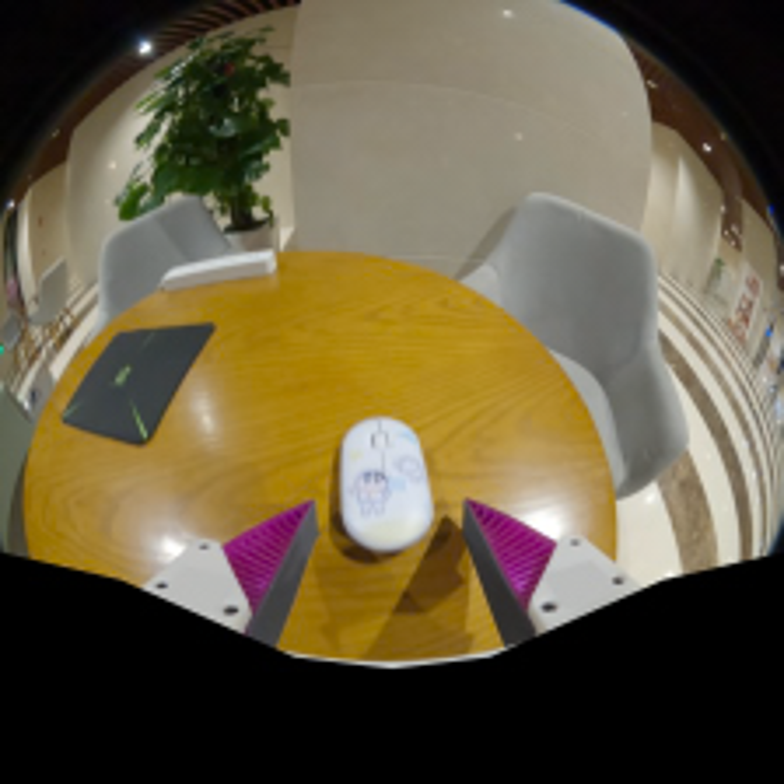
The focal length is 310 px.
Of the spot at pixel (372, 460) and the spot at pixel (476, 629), the spot at pixel (372, 460) is higher.
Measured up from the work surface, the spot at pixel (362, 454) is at 26 millimeters.
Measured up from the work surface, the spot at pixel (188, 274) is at 24 millimeters.
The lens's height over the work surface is 210 millimeters.
